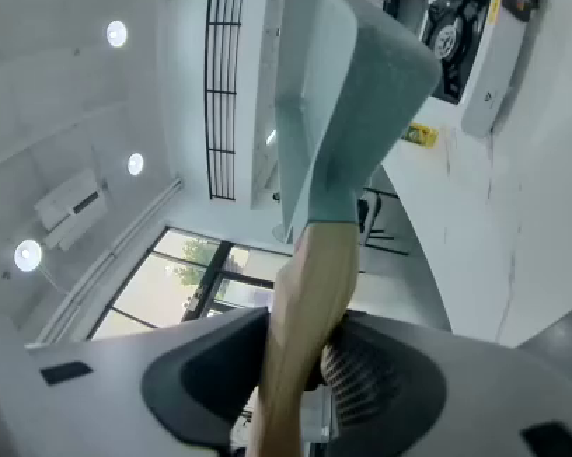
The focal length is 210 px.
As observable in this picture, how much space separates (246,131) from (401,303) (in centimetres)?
460.6

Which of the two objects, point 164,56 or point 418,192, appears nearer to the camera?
point 418,192

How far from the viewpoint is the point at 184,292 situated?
4366 millimetres

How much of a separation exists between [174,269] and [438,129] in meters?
5.392

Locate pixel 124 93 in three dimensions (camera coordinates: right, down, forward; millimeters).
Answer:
(-3711, -2904, 3483)

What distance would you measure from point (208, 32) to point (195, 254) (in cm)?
511.7

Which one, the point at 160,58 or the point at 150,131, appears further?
the point at 150,131

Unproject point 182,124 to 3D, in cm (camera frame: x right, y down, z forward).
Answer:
(-269.6, -262.3, 472.0)

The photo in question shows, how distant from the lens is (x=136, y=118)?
160.29 inches

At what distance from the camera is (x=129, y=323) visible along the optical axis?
11.843 feet

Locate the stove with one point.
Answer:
(482,28)

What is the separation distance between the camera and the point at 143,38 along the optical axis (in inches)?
120.43

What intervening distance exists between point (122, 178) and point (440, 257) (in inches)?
238.74

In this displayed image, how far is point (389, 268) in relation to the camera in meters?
2.047

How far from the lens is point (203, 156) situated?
5.271 metres

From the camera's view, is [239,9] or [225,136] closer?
[239,9]

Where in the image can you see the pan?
(328, 98)

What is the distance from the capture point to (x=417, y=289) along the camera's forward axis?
1.524 meters

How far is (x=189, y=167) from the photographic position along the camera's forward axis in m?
5.587
